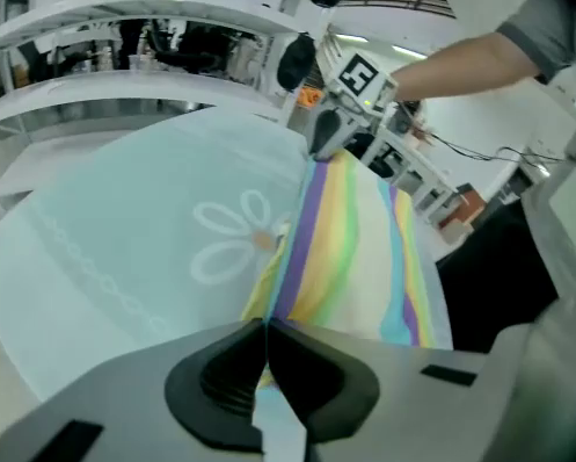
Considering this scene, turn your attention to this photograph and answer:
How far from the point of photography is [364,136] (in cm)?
150.0

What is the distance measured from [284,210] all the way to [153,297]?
175 mm

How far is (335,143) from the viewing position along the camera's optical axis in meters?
0.30

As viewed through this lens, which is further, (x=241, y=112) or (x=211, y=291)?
(x=241, y=112)

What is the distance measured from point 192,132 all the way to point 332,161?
0.885 feet

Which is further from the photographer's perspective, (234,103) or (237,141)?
(234,103)

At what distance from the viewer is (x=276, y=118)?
81.4 cm

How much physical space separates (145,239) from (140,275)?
0.04 meters

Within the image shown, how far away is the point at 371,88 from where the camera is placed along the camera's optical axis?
0.664 ft

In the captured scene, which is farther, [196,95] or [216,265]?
[196,95]

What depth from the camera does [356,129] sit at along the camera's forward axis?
0.27 metres

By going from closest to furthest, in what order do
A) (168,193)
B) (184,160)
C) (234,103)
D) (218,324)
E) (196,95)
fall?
(218,324)
(168,193)
(184,160)
(196,95)
(234,103)

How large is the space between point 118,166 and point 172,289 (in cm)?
18.4

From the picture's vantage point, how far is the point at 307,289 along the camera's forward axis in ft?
0.48

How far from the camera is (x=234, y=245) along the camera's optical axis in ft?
0.54

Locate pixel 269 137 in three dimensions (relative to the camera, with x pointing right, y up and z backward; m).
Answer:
(-0.038, 0.211, -0.367)

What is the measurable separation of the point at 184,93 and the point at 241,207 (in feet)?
2.48

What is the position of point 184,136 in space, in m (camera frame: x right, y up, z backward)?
(-0.172, 0.166, -0.247)

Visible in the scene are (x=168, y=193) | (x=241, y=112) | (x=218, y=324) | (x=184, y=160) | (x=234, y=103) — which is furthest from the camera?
(x=234, y=103)

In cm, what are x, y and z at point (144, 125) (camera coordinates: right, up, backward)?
(-109.5, 84.9, -97.4)

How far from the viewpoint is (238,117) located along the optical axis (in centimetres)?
38.3

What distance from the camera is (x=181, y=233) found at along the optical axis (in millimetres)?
145

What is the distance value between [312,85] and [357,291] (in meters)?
4.71
